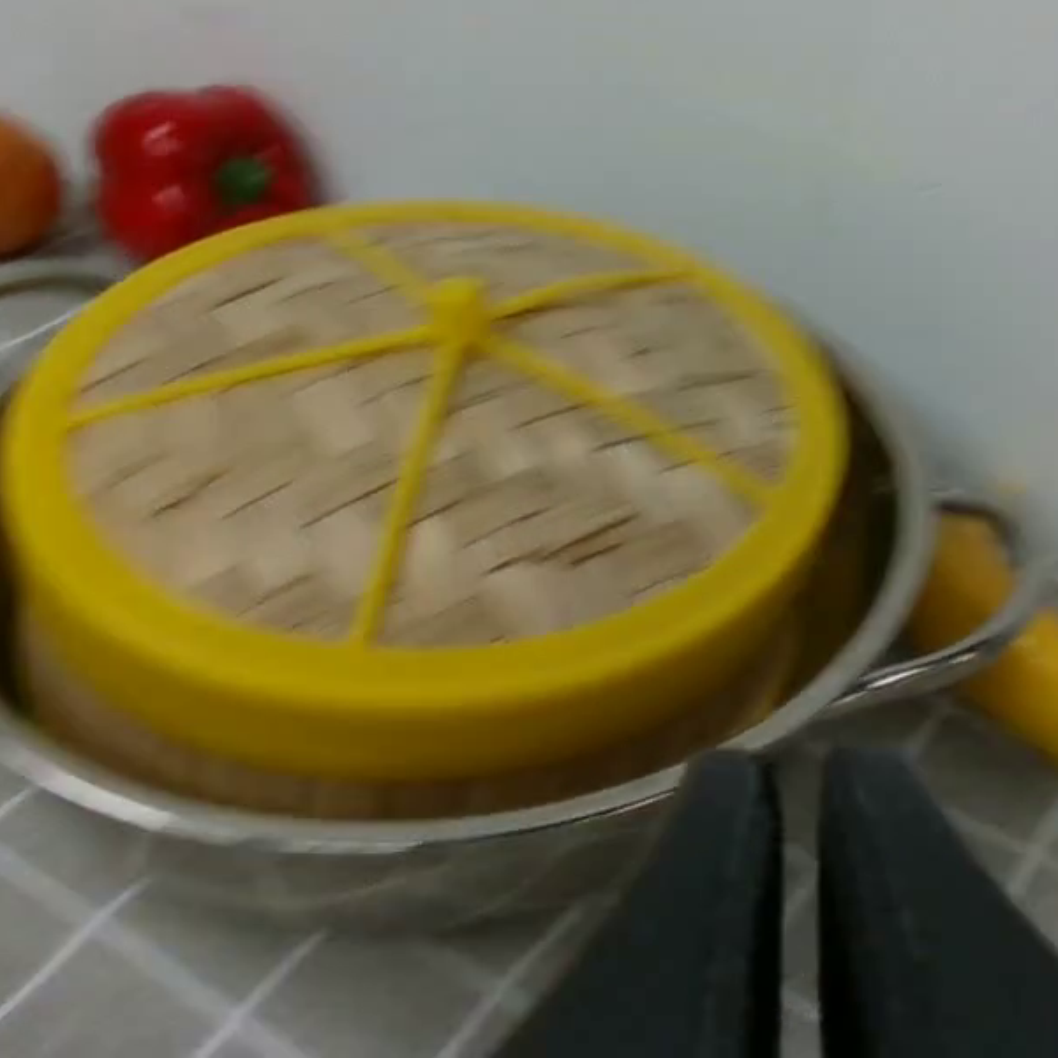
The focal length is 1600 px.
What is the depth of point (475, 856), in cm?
36.4
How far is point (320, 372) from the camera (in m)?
0.422
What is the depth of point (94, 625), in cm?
37.0
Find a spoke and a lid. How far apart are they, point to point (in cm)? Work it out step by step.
Spoke: at (515, 355), depth ≈ 43.2 cm
Lid: at (422, 469), depth ≈ 40.0 cm
Gap in the image plane ≈ 3.6 cm
Depth gap = 43.2 - 40.0 = 3.2 cm
Straight-line distance = sqrt(gap in the image plane^2 + depth gap^2) = sqrt(3.6^2 + 3.2^2) = 4.8 cm
